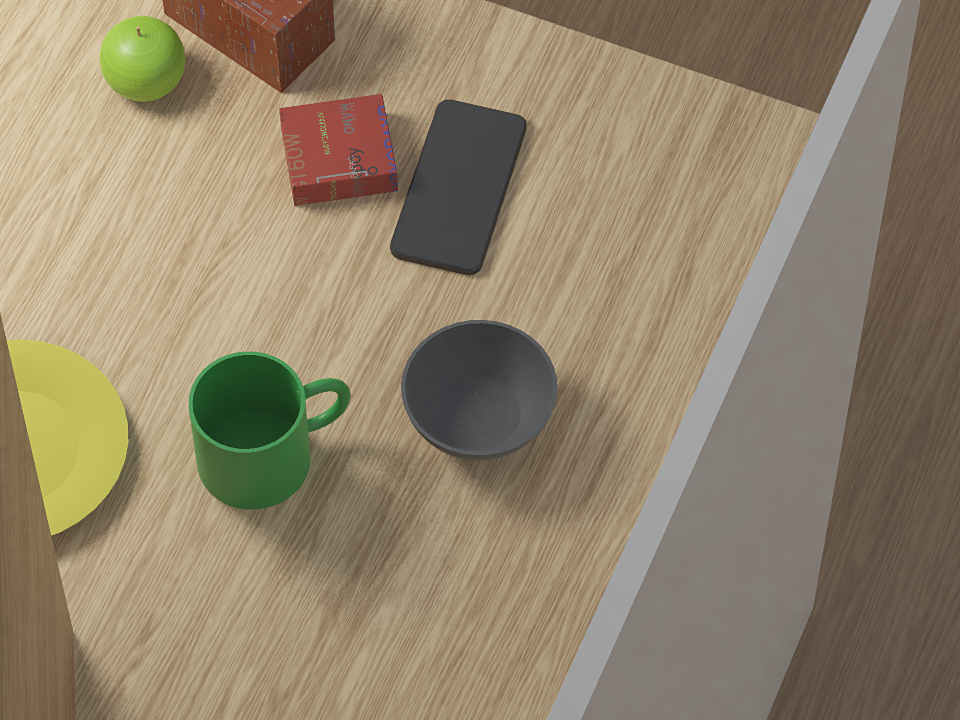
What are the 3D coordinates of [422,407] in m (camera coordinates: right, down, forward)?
(-0.043, 0.035, 2.635)

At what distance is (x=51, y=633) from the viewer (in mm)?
2375

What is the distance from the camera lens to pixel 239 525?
2602 mm

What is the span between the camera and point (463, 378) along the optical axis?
8.726 ft

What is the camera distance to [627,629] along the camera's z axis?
2.30 meters

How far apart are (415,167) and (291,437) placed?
0.31 metres

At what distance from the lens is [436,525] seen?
260.2cm

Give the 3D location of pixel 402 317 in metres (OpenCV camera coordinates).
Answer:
(-0.059, -0.032, 2.693)

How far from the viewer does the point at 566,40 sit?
282.5cm

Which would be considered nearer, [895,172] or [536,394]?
[536,394]

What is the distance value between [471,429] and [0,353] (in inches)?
22.15

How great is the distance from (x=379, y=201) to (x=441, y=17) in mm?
183

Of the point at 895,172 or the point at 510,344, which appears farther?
the point at 895,172

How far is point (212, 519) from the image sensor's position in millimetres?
2605

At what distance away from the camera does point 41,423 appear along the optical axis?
2.64 m

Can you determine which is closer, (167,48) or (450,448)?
(450,448)

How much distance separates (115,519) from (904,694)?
3.666ft

